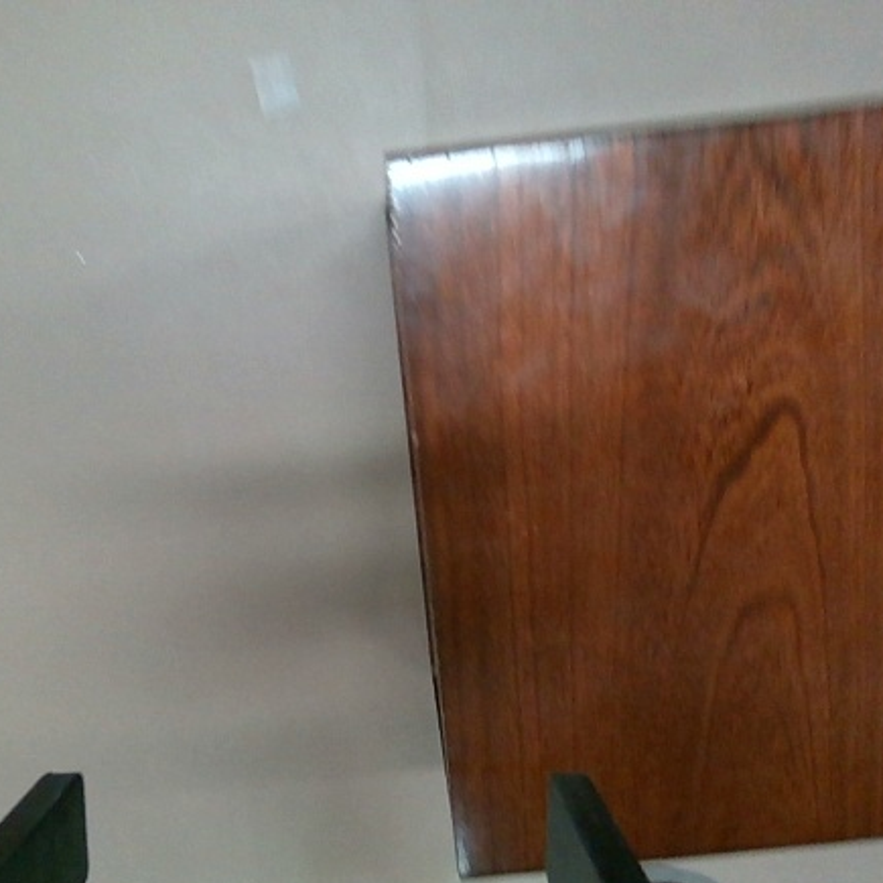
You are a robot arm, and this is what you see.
Euclidean distance to the dark wooden box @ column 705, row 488 from fingertips: 247 mm
